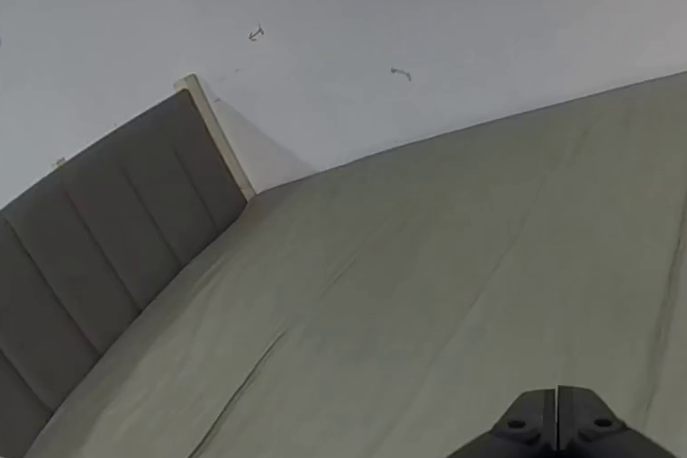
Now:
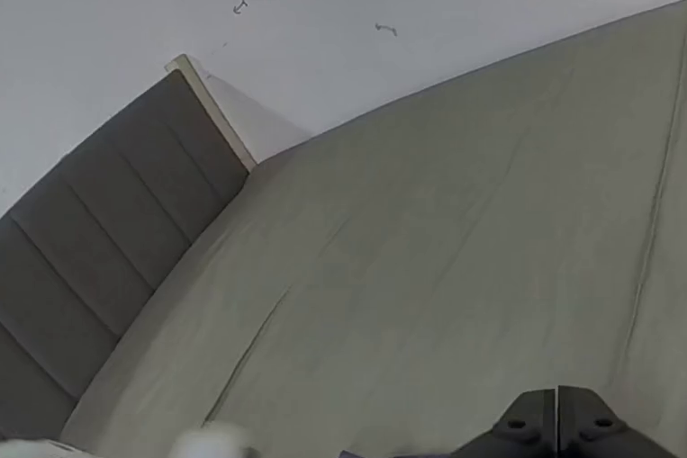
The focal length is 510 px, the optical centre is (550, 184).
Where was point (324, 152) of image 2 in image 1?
[328, 189]
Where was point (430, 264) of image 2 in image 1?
[440, 316]
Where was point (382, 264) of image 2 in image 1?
[389, 311]
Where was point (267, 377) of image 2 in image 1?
[263, 415]
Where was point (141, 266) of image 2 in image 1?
[132, 283]
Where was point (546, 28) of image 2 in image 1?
[560, 86]
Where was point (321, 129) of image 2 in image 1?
[326, 165]
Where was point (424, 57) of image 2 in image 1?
[437, 104]
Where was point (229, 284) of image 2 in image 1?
[223, 314]
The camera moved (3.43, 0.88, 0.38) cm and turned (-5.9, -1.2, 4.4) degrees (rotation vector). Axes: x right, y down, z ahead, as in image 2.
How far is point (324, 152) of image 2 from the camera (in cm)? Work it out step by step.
In image 1: (328, 189)
Lens distortion: too large to triangulate
Estimated depth: about 108.5 cm
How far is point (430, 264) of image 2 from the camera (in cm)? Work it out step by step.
In image 1: (440, 316)
Lens distortion: small
With the camera's turn undone = (440, 316) rotated by (5.9, 1.2, -4.4) degrees = (462, 268)
Shift in x = 462 - 430 = 32 px
Pixels from centre = 462 - 550 = -88 px
Depth = (focal length * move right - pixels from centre * move ahead) / shift = (510 * 3.43 - (-88) * 0.38) / 32 = (1749.3 - (-33.44)) / 32 = 1782.74 / 32 = 55.7 cm
